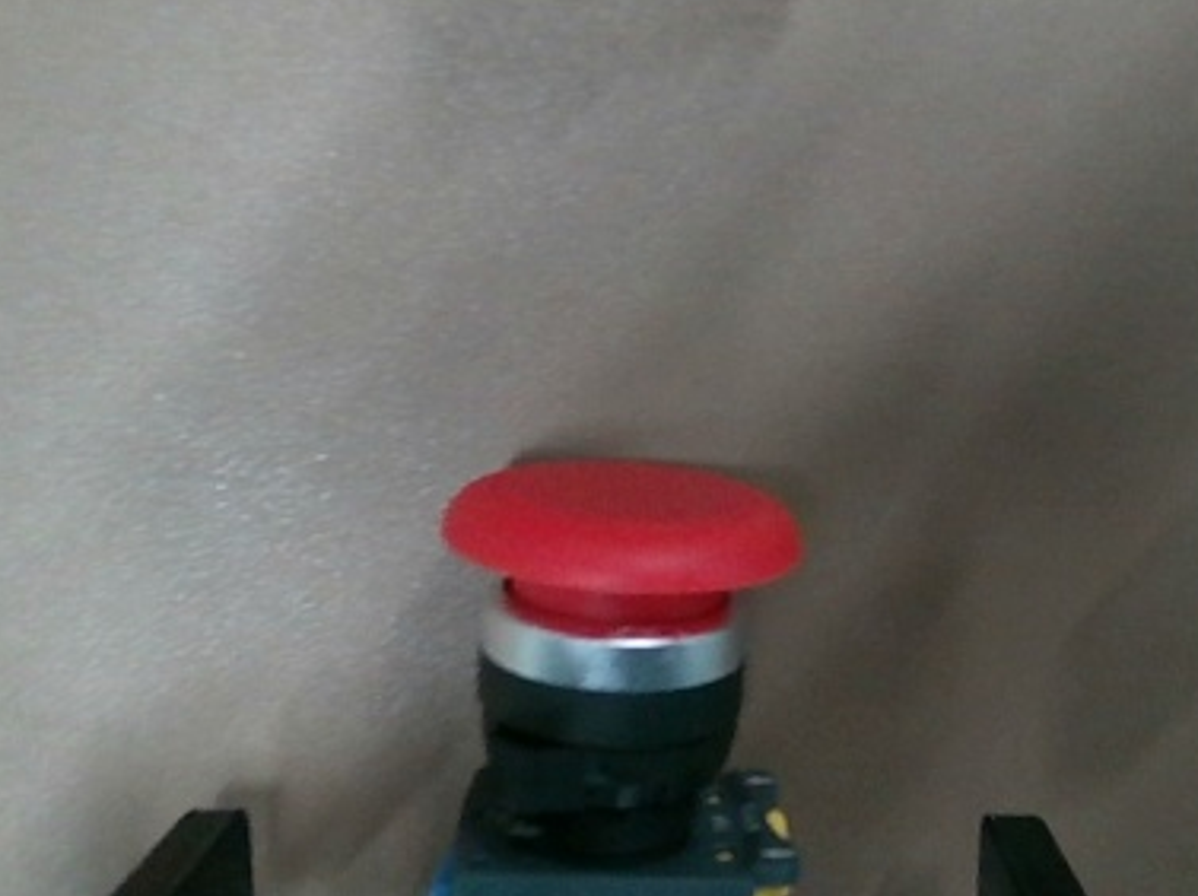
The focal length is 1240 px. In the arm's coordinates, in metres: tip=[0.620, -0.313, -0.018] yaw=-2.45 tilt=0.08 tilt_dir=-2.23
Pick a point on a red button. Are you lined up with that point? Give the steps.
Red button: at (621, 780)
Where the gripper would land: (618, 841)
Error right in the image ~ 0.000 m
Error up in the image ~ 0.023 m
Image right, in the arm's axes = (cos(yaw), sin(yaw)) = (cos(-2.45), sin(-2.45)) = (-0.770, -0.638)
Image up, in the arm's axes = (-sin(yaw), cos(yaw)) = (0.638, -0.770)
Move = error right * image right + error up * image up = 0.000 * (-0.770, -0.638) + 0.023 * (0.638, -0.770) = (0.015, -0.018) m
Goal = tip + move = (0.620, -0.313) + (0.015, -0.018) = (0.635, -0.331) m
Distance to move = sqrt(0.015**2 + (-0.018)**2) = 0.023 m
Lined up (within 0.02 m)? 0.023 >= 0.02, so no
